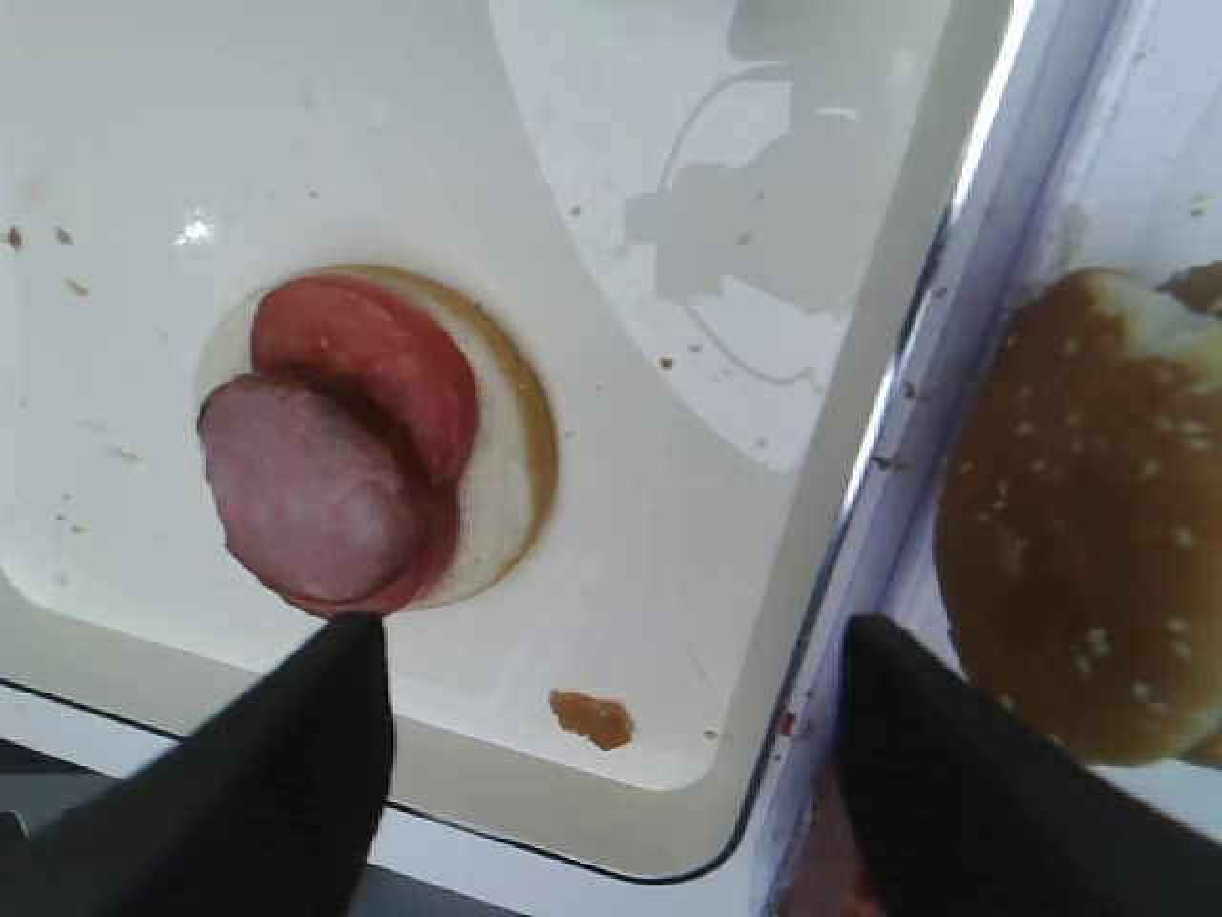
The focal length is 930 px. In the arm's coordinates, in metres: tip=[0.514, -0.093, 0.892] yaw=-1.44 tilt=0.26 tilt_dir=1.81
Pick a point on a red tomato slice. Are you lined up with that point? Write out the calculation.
Red tomato slice: pixel (337, 325)
Going straight down, the gripper lands at: (736, 384)
Error right in the picture ≈ -0.088 m
Error up in the picture ≈ 0.015 m
Picture right, in the arm's axes = (cos(yaw), sin(yaw)) = (cos(-1.44), sin(-1.44)) = (0.130, -0.991)
Picture up, in the arm's axes = (-sin(yaw), cos(yaw)) = (0.991, 0.130)
Move = error right × picture right + error up × picture up = -0.088 × (0.130, -0.991) + 0.015 × (0.991, 0.130) = (0.003, 0.089) m
Target = tip + move = (0.514, -0.093) + (0.003, 0.089) = (0.517, -0.004) m
Length of the move = √(0.003² + 0.089²) = 0.089 m
Lined up (within 0.02 m)? 0.089 ≥ 0.02, so no
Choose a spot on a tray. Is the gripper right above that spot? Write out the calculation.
Tray: pixel (690, 195)
Going straight down, the gripper lands at: (736, 384)
Error right in the picture ≈ -0.012 m
Error up in the picture ≈ 0.044 m
Picture right, in the arm's axes = (cos(yaw), sin(yaw)) = (cos(-1.44), sin(-1.44)) = (0.130, -0.991)
Picture up, in the arm's axes = (-sin(yaw), cos(yaw)) = (0.991, 0.130)
Move = error right × picture right + error up × picture up = -0.012 × (0.130, -0.991) + 0.044 × (0.991, 0.130) = (0.042, 0.018) m
Target = tip + move = (0.514, -0.093) + (0.042, 0.018) = (0.556, -0.075) m
Length of the move = √(0.042² + 0.018²) = 0.046 m
Lined up (within 0.02 m)? 0.046 ≥ 0.02, so no
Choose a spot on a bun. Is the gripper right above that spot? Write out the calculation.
Bun: pixel (1079, 511)
Going straight down, the gripper lands at: (736, 384)
Error right in the picture ≈ 0.060 m
Error up in the picture ≈ 0.012 m (measured in the arm's xy plane; from this camera angle, the point appears below the landing spot)
Picture right, in the arm's axes = (cos(yaw), sin(yaw)) = (cos(-1.44), sin(-1.44)) = (0.130, -0.991)
Picture up, in the arm's axes = (-sin(yaw), cos(yaw)) = (0.991, 0.130)
Move = error right × picture right + error up × picture up = 0.060 × (0.130, -0.991) + 0.012 × (0.991, 0.130) = (0.020, -0.058) m
Target = tip + move = (0.514, -0.093) + (0.020, -0.058) = (0.534, -0.151) m
Length of the move = √(0.020² + (-0.058)²) = 0.061 m
Lined up (within 0.02 m)? 0.061 ≥ 0.02, so no
